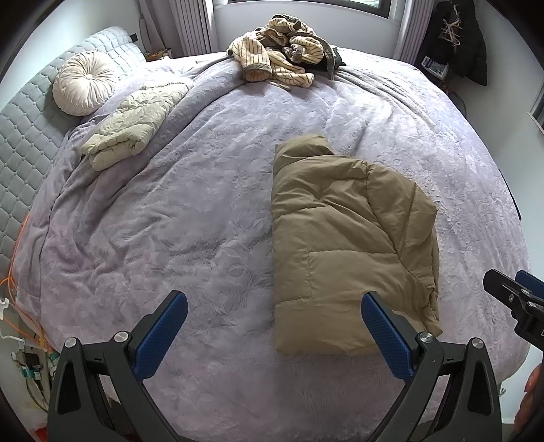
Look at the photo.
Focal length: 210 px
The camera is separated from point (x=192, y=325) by 345 millimetres.
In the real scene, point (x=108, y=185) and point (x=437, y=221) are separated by 903 millimetres, point to point.
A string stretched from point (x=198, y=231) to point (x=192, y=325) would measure 199 millimetres.
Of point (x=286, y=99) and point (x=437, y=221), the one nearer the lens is point (x=437, y=221).
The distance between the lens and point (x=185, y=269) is 390 millimetres.
